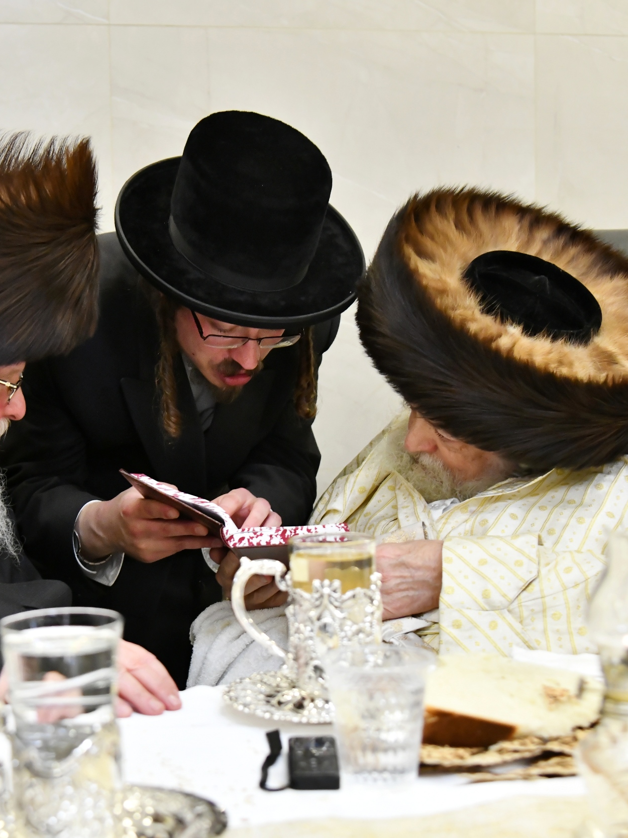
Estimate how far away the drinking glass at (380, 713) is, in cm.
115.0
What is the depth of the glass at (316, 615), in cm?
137.0
